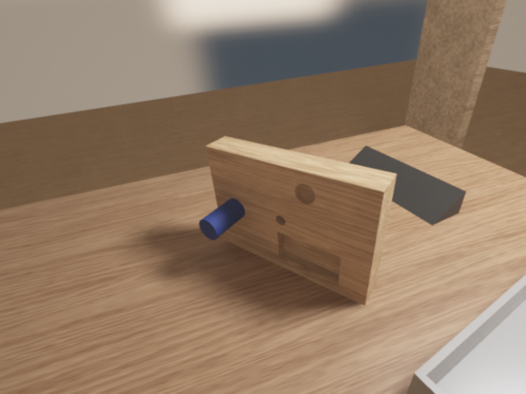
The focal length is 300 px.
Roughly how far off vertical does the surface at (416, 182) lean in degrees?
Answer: Approx. 56 deg.
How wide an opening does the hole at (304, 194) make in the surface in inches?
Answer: Approx. 0.7 in.
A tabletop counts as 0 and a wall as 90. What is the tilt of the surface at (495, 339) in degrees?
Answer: Approx. 0 deg.
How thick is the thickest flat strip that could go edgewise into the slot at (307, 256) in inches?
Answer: Approx. 1.3 in.
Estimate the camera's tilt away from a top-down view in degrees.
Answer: Approx. 57 deg.
